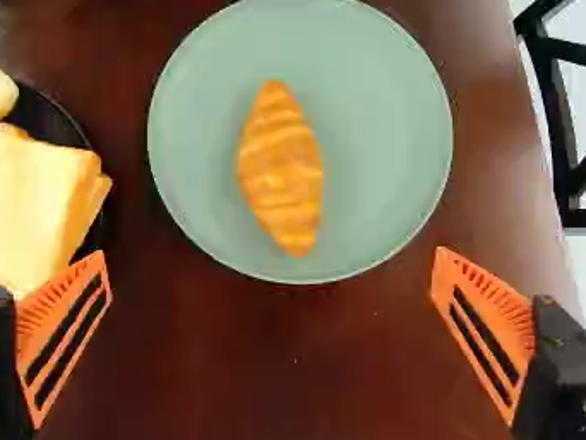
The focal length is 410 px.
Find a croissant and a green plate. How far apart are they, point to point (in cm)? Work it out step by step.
Croissant: at (278, 161), depth ≈ 30.9 cm
Green plate: at (365, 84), depth ≈ 36.2 cm
Offset across the image ≈ 10.4 cm
Depth offset = 36.2 - 30.9 = 5.3 cm
Straight-line distance = √(offset across the image² + depth offset²) = √(10.4² + 5.3²) = 11.7 cm
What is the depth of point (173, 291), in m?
0.335
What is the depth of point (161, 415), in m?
0.316
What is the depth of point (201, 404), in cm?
31.7
